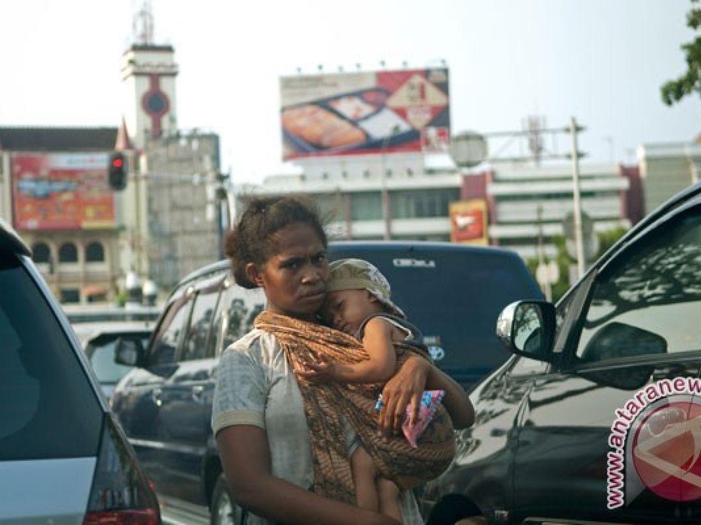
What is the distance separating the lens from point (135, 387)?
35.2 ft

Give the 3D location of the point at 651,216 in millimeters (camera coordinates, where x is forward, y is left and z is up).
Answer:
(4278, -801, 122)

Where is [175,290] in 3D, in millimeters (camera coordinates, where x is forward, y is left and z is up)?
(10699, 1161, -185)

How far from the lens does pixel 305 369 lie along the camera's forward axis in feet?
11.3

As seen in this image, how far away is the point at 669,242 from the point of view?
167 inches

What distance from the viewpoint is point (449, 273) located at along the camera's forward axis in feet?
27.3

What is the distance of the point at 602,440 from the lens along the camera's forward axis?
13.1ft

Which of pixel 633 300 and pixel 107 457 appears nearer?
pixel 107 457

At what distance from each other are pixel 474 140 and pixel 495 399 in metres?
45.2

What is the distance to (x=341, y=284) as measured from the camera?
3576 millimetres

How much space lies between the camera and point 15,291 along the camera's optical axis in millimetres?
3495

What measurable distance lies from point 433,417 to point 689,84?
2150cm

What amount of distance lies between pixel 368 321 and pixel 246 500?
1.52 feet

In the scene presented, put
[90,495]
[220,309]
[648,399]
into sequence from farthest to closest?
[220,309] → [648,399] → [90,495]

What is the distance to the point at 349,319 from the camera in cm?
355

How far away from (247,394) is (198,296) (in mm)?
6272

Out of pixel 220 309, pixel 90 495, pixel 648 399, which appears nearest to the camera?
pixel 90 495

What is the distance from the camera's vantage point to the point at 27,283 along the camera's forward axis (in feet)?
11.6

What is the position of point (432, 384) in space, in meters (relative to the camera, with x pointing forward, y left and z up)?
(3.49, -0.18, -0.26)

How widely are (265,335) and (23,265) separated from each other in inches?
21.9

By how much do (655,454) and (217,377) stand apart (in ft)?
3.38

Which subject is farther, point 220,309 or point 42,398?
point 220,309
